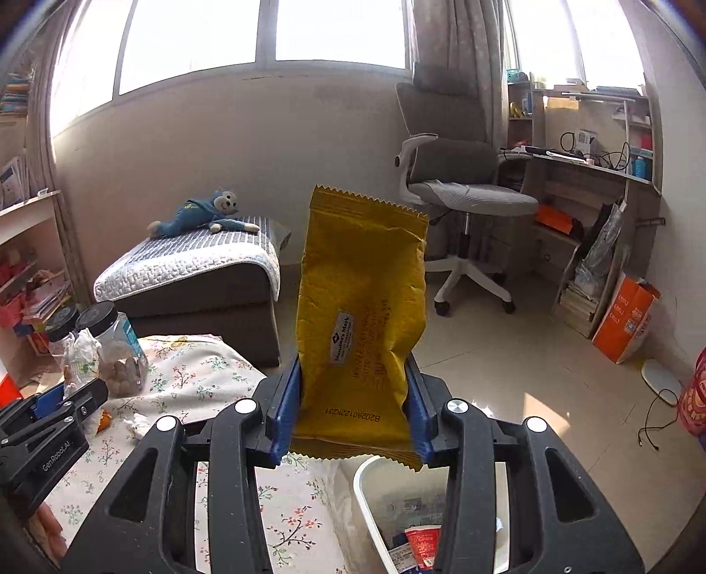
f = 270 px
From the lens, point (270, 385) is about 9.1 cm away.
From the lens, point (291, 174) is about 114.7 cm away.
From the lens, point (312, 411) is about 10.0 cm away.
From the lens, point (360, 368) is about 10.6 cm away.
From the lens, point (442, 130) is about 107.3 cm away.
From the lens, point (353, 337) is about 10.8 cm away.
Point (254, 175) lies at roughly 109.5 cm from the camera.
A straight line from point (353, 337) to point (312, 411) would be 3.4 cm long.
